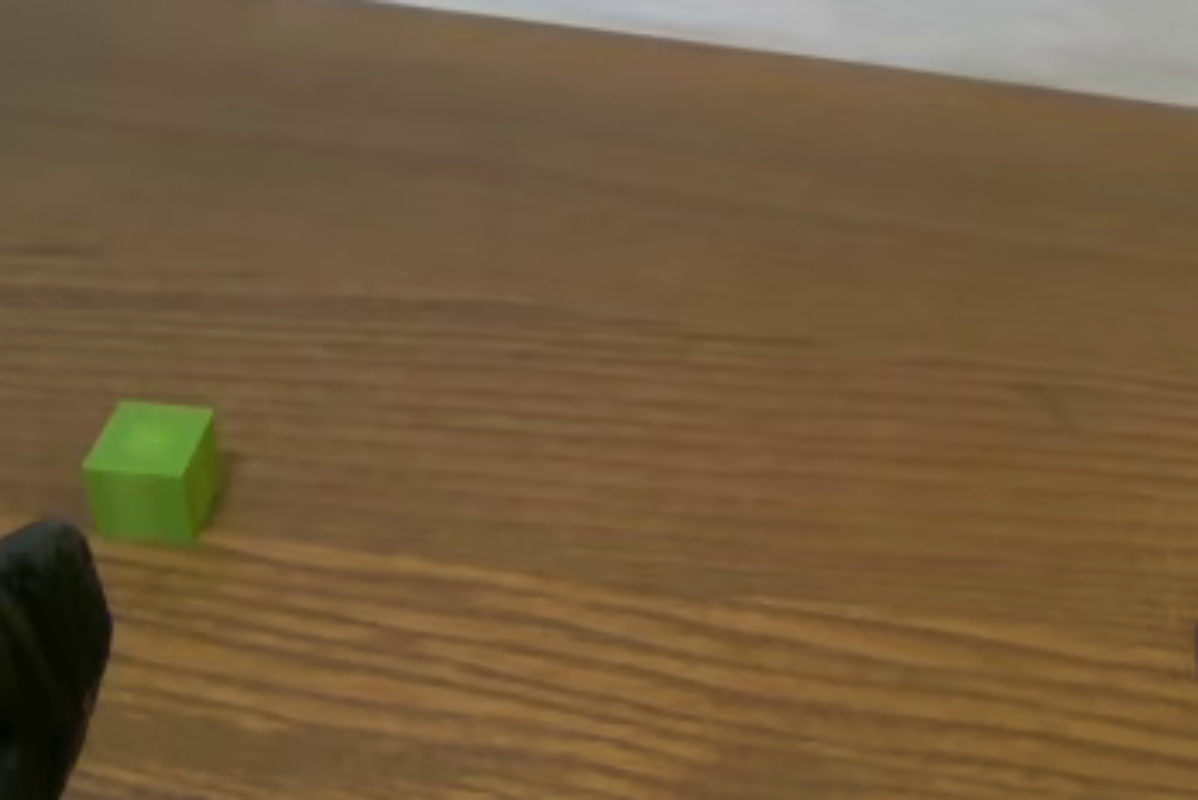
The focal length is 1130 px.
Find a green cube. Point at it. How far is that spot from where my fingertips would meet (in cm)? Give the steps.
Where the fingertips would meet: at (650, 591), depth ~ 9.9 cm
Green cube: at (152, 458), depth ~ 30.3 cm
Ahead = object depth - fingertip depth = 30.3 - 9.9 = 20.4 cm
Right of the fingertips ~ -13.4 cm
Down from the fingertips ~ 2.7 cm
Straight-line distance = sqrt(ahead**2 + right**2 + down**2) = sqrt(20.4**2 + (-13.4)**2 + 2.7**2) = 24.6 cm
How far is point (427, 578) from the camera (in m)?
0.303
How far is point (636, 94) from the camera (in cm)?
57.4
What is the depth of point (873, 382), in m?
0.397
